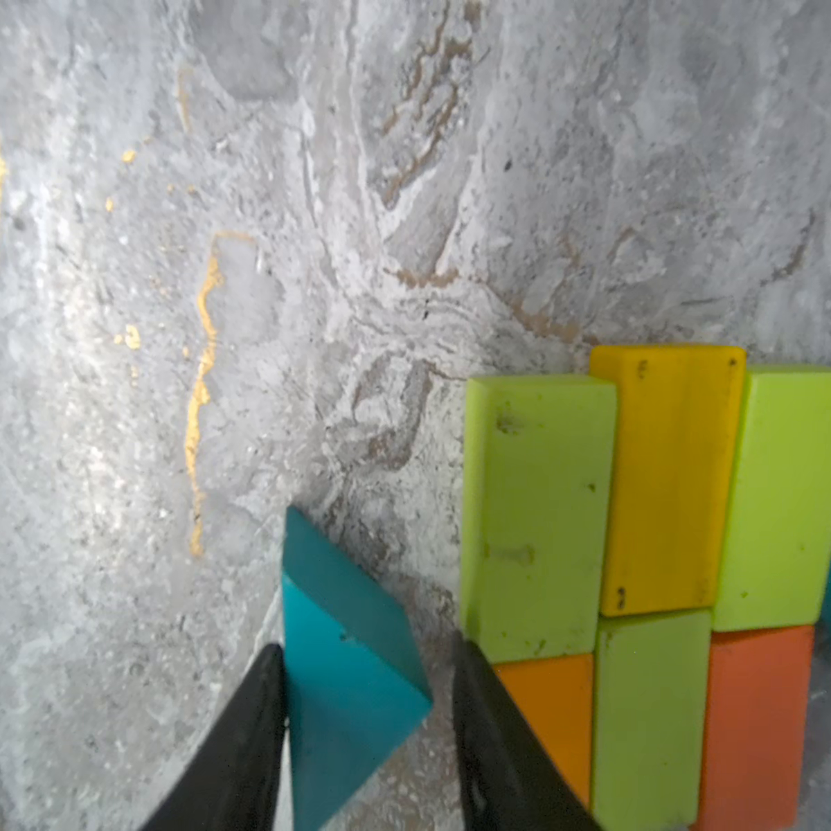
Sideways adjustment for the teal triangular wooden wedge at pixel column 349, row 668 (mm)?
5 millimetres left
